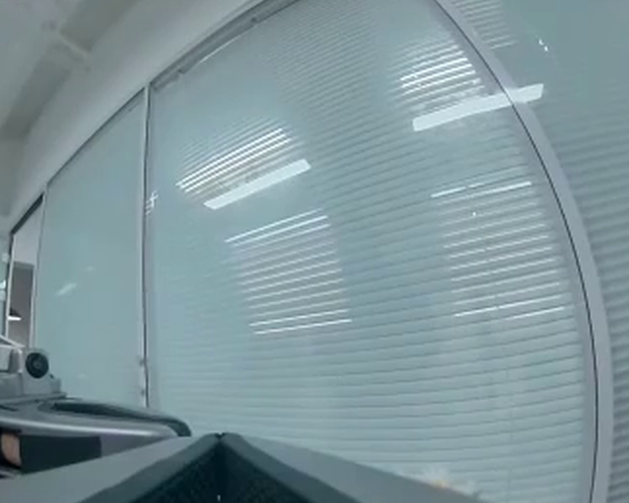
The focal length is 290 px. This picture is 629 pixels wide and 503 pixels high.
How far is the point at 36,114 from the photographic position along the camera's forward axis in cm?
186.3

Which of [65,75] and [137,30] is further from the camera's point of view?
[65,75]

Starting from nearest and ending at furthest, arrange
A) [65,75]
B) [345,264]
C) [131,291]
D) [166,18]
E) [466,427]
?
[466,427], [345,264], [131,291], [166,18], [65,75]

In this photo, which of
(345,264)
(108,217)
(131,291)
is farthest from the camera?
(108,217)

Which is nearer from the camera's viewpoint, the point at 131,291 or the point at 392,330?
the point at 392,330

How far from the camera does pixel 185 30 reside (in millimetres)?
1144

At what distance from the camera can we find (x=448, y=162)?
0.65 meters

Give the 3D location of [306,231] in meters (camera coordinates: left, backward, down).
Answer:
(0.018, -0.747, -0.051)

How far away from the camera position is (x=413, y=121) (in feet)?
2.30

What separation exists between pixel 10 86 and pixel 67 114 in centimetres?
82.7

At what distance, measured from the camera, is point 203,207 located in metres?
0.88

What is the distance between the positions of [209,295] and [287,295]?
0.806 ft

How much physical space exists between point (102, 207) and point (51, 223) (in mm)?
602

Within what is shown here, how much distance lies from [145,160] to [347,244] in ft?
2.91

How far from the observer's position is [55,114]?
5.434ft

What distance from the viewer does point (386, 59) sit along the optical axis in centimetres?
76.6

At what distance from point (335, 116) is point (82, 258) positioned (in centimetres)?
120.5

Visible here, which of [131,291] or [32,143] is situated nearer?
[131,291]

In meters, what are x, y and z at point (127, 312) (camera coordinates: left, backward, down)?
(0.666, -0.897, 0.216)

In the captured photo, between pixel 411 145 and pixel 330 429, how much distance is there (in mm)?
665

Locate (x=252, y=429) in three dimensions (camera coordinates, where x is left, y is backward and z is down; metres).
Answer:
(0.138, -0.669, 0.461)

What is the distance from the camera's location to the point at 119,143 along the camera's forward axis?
1.14 metres

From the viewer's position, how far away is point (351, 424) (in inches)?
23.64
